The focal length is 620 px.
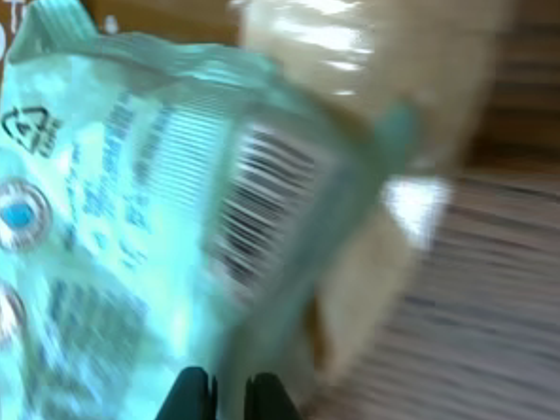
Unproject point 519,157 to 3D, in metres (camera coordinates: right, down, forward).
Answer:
(0.044, -0.010, 0.114)

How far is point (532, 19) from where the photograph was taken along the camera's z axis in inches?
4.15

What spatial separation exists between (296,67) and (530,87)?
4.2 centimetres

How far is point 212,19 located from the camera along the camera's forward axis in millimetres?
120

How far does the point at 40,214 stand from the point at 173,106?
39 millimetres

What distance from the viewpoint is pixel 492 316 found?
12.8 cm

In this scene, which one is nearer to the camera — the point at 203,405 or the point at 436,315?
the point at 203,405

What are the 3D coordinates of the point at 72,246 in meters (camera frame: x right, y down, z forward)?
(-0.042, 0.007, 0.123)

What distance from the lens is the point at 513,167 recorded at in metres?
0.115

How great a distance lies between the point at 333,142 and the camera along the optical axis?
112 mm

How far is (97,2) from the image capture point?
124 millimetres

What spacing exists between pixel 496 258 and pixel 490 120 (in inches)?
1.09

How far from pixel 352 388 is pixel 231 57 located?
84 mm

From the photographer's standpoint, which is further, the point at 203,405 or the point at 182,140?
the point at 182,140

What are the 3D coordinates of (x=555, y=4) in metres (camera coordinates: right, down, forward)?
(0.046, -0.035, 0.103)

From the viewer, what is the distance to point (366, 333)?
0.143 m

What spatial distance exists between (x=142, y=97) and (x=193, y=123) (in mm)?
11

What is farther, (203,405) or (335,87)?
(335,87)

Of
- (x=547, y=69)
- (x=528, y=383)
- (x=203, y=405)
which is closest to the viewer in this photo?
(x=203, y=405)

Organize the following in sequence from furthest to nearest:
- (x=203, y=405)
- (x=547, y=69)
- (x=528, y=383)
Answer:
(x=528, y=383) → (x=547, y=69) → (x=203, y=405)

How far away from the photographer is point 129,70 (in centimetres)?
11.4

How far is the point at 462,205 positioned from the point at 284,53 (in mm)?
46

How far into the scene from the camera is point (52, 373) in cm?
13.0
